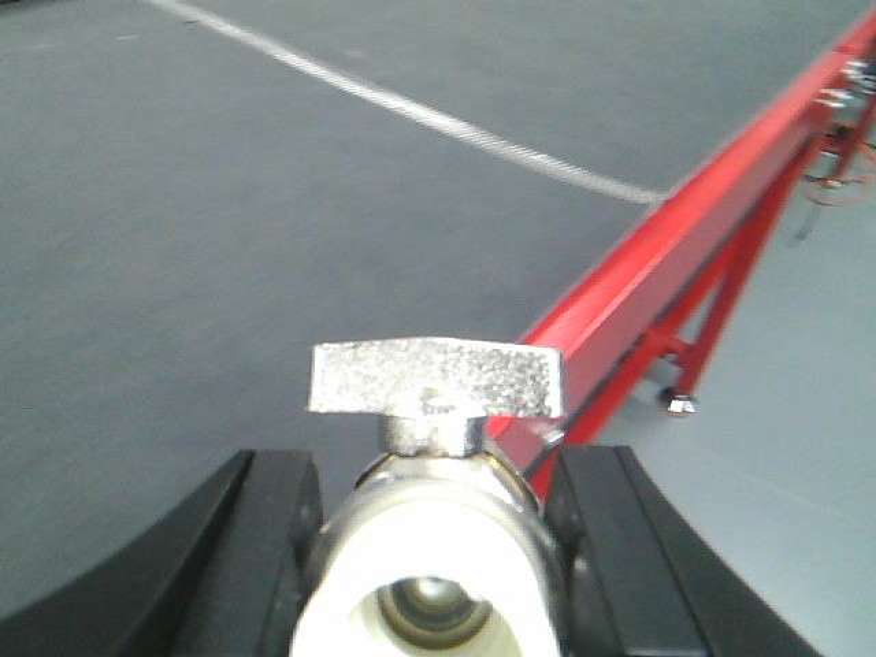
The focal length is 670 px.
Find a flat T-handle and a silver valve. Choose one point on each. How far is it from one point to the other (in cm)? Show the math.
Flat T-handle: at (435, 379), depth: about 11.5 cm
Silver valve: at (435, 549), depth: about 9.2 cm
Offset in the image plane: about 2.0 cm
Depth offset = 11.5 - 9.2 = 2.3 cm
Distance = sqrt(offset in the image plane^2 + depth offset^2) = sqrt(2.0^2 + 2.3^2) = 3.0 cm
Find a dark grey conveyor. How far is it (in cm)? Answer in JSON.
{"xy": [207, 205], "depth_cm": 60.5}
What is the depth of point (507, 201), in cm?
61.4
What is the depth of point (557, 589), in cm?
9.3
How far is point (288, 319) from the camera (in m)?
0.486
